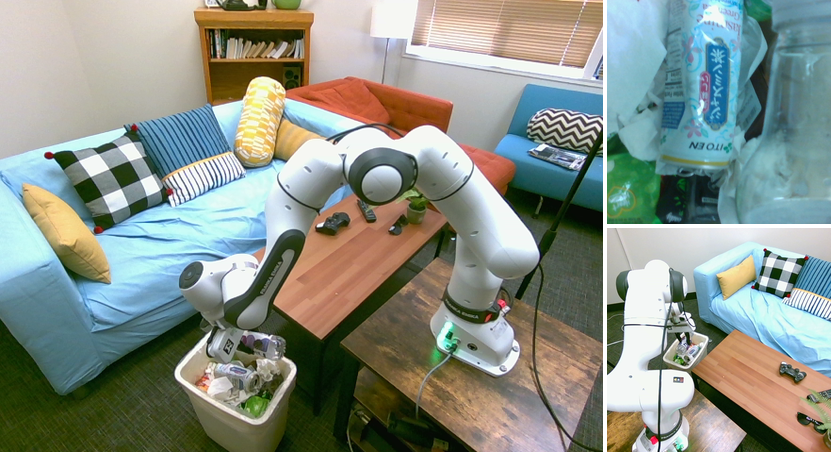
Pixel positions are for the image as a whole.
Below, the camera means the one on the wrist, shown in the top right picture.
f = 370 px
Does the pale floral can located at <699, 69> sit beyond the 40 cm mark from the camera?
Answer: no
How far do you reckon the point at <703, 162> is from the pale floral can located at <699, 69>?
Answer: about 7.3 cm
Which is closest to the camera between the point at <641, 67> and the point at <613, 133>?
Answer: the point at <641, 67>
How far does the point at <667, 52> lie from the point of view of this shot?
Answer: about 30.6 cm
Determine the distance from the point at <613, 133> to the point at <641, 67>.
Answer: about 7.8 cm
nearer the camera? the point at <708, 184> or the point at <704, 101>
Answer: the point at <704, 101>
